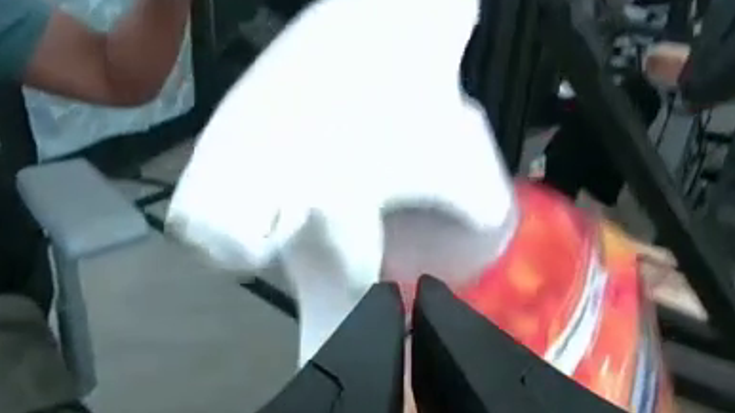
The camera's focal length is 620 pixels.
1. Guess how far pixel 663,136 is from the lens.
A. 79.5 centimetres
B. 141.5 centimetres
B
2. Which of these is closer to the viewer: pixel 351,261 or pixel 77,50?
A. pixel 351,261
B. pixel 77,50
A
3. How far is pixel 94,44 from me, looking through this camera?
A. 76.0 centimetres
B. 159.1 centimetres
A
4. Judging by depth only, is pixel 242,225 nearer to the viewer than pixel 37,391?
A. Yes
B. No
A
